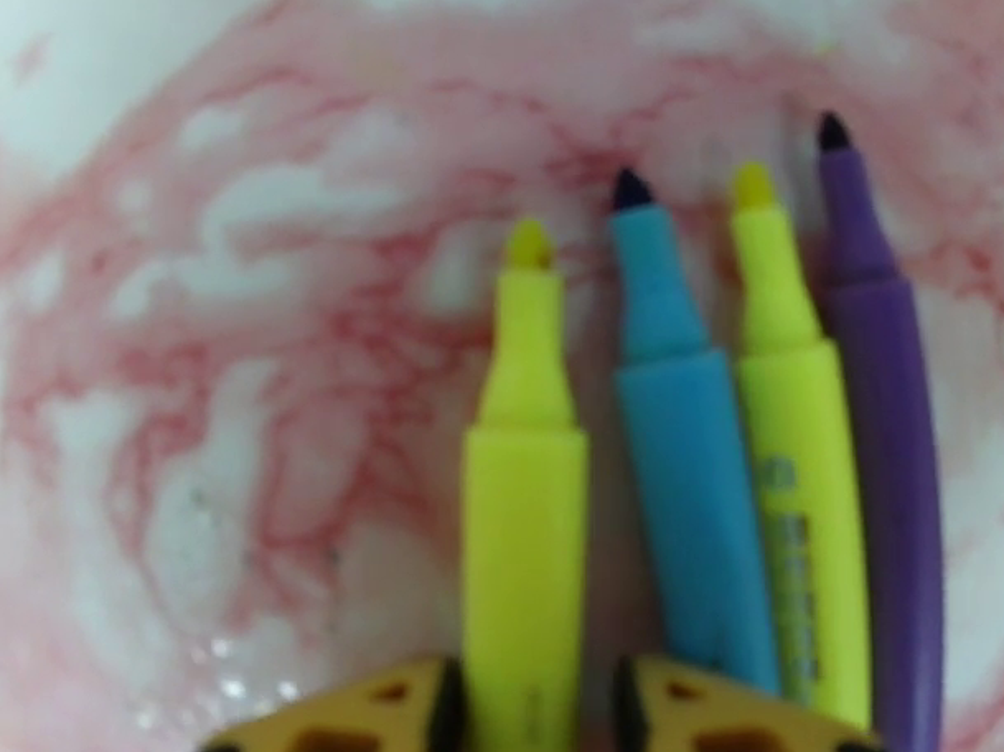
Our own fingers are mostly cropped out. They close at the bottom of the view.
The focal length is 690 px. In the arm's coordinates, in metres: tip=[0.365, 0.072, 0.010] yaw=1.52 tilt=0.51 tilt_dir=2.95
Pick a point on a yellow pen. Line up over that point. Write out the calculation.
Yellow pen: pixel (528, 538)
Spot straight below the gripper: (560, 694)
Error right in the image ≈ -0.005 m
Error up in the image ≈ 0.026 m
Image right, in the arm's axes = (cos(yaw), sin(yaw)) = (cos(1.52), sin(1.52)) = (0.051, 0.999)
Image up, in the arm's axes = (-sin(yaw), cos(yaw)) = (-0.999, 0.051)
Move = error right × image right + error up × image up = -0.005 × (0.051, 0.999) + 0.026 × (-0.999, 0.051) = (-0.026, -0.004) m
Target = tip + move = (0.365, 0.072) + (-0.026, -0.004) = (0.339, 0.068) m
Distance to move = √((-0.026)² + (-0.004)²) = 0.026 m
Lined up already (within 0.02 m)? 0.026 ≥ 0.02, so no
